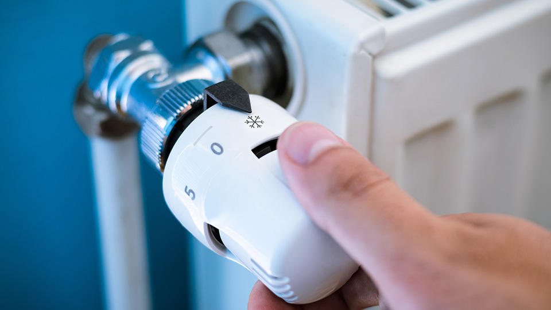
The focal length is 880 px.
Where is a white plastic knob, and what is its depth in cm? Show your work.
Location: (251, 203)
Edges: (192, 122), (321, 298)
Apparent size = √((321 - 192)² + (298 - 122)²) = 218 px
Physical size ≈ 6.7 cm
Depth = focal length · physical size / apparent size = 880 · 6.7 / 218 = 27.0 cm
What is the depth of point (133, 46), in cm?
38.0
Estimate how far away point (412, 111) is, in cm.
35.7
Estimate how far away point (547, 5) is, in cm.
38.5
